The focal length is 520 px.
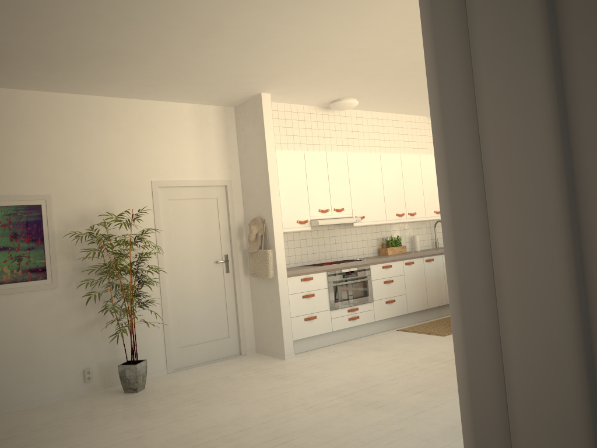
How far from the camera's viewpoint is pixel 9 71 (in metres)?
4.32

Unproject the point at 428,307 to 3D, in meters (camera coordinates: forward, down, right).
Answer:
(7.01, 1.19, 1.77)

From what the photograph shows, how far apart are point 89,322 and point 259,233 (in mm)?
1927

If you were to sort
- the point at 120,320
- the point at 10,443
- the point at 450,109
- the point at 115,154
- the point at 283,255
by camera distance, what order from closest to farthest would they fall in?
1. the point at 450,109
2. the point at 10,443
3. the point at 120,320
4. the point at 115,154
5. the point at 283,255

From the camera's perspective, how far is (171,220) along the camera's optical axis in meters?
5.60

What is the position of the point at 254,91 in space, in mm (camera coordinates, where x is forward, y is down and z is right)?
(5553, -1384, -473)

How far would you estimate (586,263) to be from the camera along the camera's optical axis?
43 centimetres

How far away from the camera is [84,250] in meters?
5.02

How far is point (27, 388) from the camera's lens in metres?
4.64

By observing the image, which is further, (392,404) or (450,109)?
(392,404)

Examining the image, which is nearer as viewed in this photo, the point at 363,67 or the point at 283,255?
the point at 363,67

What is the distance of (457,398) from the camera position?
12.6 ft

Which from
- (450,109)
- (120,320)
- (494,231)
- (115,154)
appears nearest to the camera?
(494,231)

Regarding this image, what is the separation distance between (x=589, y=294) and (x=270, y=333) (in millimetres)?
5486

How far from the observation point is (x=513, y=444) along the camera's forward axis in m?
0.53

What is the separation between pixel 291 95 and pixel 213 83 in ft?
3.46

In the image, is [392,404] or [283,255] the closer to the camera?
[392,404]

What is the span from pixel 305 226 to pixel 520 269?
5.69 meters

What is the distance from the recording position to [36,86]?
15.6ft

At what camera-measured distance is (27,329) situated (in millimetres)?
4683

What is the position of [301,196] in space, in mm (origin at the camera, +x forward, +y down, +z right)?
(6188, -286, 38)

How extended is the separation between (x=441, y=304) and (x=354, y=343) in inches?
69.4

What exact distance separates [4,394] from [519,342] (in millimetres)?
5105
